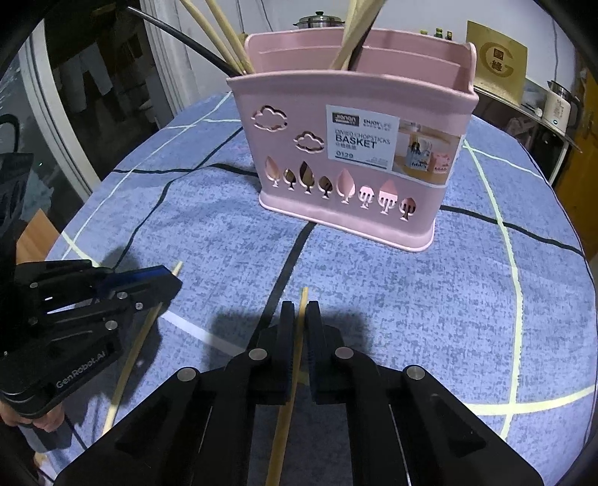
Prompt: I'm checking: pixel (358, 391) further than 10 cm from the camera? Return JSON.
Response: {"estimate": false}

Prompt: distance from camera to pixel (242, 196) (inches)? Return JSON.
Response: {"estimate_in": 8.0}

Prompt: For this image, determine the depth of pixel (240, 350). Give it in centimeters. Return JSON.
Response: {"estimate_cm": 12.0}

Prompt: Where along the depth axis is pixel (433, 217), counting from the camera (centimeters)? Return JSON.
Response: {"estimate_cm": 13.0}

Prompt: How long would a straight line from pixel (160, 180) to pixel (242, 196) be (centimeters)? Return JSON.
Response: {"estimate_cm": 13.5}

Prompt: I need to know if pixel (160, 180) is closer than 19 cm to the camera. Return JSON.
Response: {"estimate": false}

